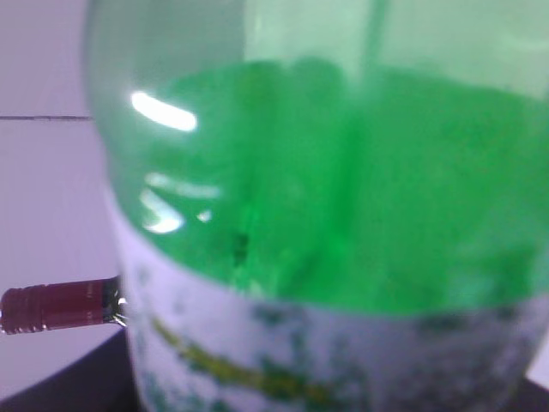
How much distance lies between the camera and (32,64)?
1.171 feet

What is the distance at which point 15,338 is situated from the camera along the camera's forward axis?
0.464m

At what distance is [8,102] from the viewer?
362 millimetres

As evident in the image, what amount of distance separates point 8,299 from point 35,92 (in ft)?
0.615

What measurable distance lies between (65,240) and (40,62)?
0.171 meters

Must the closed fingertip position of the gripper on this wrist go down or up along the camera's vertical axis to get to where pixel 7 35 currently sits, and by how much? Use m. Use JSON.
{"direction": "up", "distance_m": 0.162}

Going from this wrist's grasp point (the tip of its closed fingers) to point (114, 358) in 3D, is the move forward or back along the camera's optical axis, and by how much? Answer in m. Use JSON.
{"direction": "back", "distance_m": 0.044}

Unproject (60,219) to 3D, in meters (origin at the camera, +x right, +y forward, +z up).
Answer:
(-0.211, 0.413, -0.025)

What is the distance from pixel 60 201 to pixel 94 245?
0.056 m

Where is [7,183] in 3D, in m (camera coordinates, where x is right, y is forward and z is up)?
(-0.248, 0.390, 0.009)

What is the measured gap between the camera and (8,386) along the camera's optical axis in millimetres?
481

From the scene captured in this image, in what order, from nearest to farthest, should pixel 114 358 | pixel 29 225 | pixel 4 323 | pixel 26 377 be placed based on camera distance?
pixel 114 358 → pixel 4 323 → pixel 29 225 → pixel 26 377

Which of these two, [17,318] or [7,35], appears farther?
[7,35]

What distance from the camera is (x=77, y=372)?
7.2 cm

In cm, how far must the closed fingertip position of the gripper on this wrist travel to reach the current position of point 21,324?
21.7

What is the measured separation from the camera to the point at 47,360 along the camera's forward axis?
1.572 feet

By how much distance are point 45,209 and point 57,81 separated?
4.83 inches

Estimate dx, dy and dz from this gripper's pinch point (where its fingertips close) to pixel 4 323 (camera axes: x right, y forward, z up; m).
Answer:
(-0.167, 0.137, -0.046)

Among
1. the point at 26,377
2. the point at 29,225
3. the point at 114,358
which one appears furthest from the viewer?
the point at 26,377

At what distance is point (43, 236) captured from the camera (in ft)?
1.365

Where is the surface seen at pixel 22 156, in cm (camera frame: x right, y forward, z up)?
(-22.9, 38.3, 3.3)

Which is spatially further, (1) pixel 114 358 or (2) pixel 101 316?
(2) pixel 101 316

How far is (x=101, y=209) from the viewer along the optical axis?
0.420 metres

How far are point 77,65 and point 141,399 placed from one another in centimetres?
36.6

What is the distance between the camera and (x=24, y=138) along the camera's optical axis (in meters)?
0.376

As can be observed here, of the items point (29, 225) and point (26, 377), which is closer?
point (29, 225)

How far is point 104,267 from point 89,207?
0.069 meters
